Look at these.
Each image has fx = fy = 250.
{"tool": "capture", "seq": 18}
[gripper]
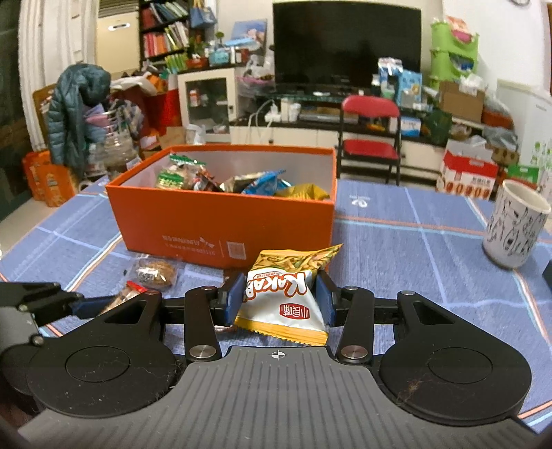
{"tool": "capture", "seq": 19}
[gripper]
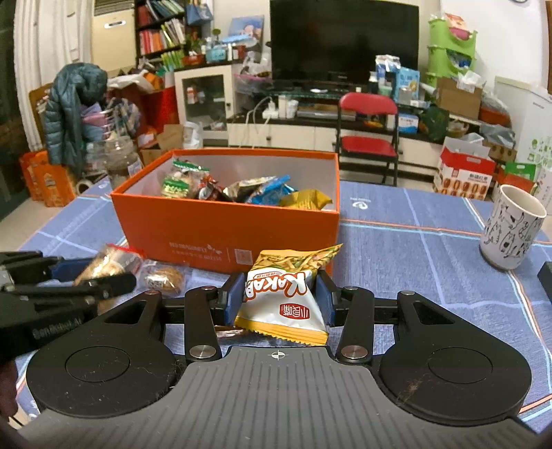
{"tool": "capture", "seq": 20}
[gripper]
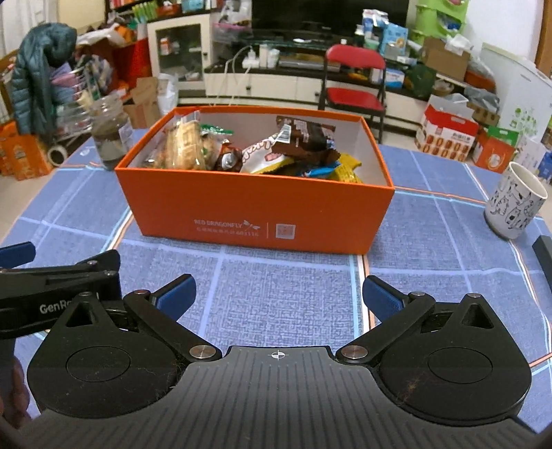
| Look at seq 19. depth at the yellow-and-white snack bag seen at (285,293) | 12 cm |
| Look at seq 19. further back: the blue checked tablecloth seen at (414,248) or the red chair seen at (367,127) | the red chair |
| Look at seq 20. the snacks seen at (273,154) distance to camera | 26 cm |
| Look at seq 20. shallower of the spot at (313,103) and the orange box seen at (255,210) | the orange box seen at (255,210) |
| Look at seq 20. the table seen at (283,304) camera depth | 25 cm |
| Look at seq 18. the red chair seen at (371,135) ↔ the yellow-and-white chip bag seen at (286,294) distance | 145 cm |
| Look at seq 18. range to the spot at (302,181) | 40 cm |
